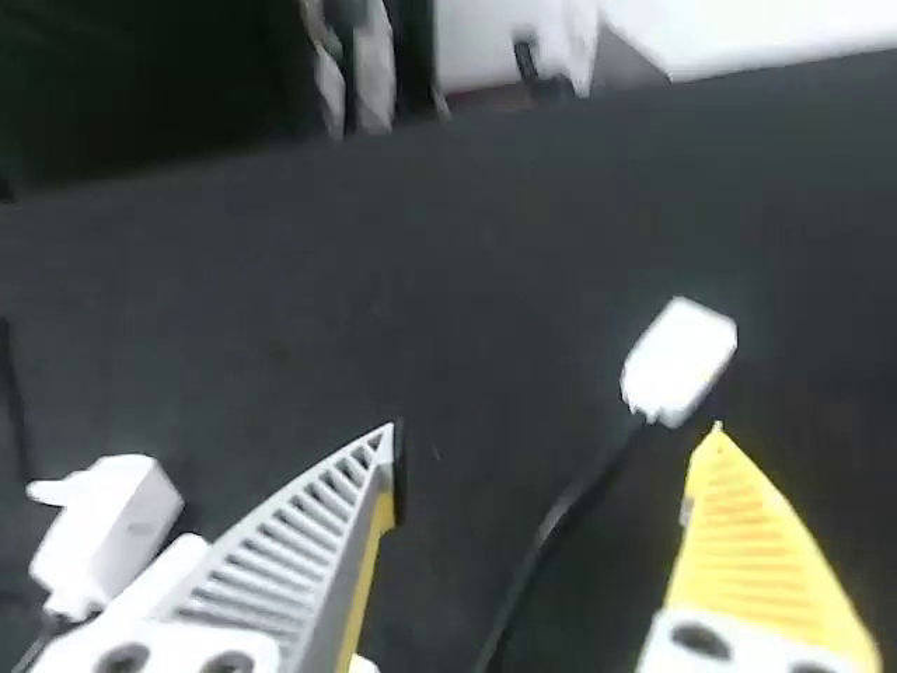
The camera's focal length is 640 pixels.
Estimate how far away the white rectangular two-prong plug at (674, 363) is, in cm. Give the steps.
Physical size ≈ 5.1 cm
Endpoints: (640, 413), (711, 310)
Size in the image = √((711 − 640)² + (413 − 310)²) = 125 px
Depth = focal length × physical size ÷ size in the image = 640 × 5.1 ÷ 125 = 26.1 cm
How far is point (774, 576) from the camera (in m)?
0.084
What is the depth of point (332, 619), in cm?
8.4
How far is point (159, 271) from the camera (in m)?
0.324
